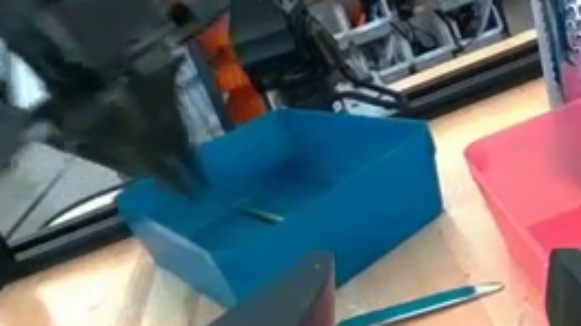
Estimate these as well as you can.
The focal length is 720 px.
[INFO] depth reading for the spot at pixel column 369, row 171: 47.9 centimetres
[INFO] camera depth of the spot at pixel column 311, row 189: 66.4 centimetres
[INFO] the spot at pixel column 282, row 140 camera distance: 70.0 centimetres
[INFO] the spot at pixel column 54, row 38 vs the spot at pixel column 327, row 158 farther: the spot at pixel column 327, row 158
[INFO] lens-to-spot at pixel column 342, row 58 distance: 72.0 centimetres
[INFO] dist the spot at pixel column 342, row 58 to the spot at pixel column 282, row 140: 10.5 centimetres
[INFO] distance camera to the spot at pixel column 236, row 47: 68.3 centimetres
